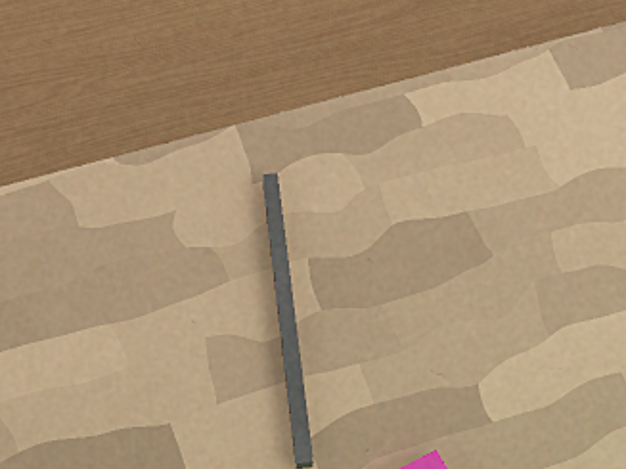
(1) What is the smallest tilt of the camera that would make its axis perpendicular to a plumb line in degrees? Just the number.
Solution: 60
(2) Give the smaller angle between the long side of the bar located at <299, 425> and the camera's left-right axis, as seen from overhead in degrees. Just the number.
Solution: 83
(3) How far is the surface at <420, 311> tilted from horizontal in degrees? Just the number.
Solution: 0
